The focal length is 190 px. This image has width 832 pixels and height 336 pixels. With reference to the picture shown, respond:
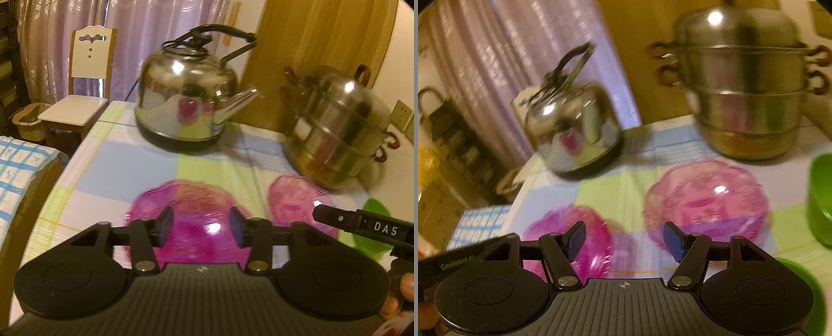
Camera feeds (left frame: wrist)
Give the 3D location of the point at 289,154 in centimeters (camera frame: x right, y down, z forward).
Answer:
(23.4, -2.2, 47.6)

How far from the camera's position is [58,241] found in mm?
206

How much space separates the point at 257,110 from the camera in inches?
22.29

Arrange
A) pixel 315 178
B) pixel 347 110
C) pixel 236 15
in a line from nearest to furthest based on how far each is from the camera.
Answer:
pixel 347 110
pixel 315 178
pixel 236 15

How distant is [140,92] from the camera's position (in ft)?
1.22

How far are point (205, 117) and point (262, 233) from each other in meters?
0.31

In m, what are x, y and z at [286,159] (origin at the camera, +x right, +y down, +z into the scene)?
(0.234, -0.011, 0.500)

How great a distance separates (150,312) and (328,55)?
66.9 centimetres

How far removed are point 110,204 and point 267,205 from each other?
28.8 cm

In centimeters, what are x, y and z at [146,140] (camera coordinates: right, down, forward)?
(-12.5, -5.2, 42.2)

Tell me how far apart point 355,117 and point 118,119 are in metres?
0.56

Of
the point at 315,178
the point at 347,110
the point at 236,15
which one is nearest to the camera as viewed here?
the point at 347,110

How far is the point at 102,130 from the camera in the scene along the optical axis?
1.348 ft

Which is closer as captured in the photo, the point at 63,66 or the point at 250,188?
the point at 250,188

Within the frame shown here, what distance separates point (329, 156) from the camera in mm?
376

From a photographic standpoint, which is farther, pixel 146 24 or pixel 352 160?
pixel 146 24

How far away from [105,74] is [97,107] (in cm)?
25.8

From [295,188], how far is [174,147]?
11.05 inches

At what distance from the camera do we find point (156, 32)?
42.49 inches

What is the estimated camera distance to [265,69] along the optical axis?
0.48m

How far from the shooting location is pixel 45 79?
1.17 meters

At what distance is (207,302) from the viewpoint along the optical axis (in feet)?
0.14

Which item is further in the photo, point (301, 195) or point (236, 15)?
point (236, 15)
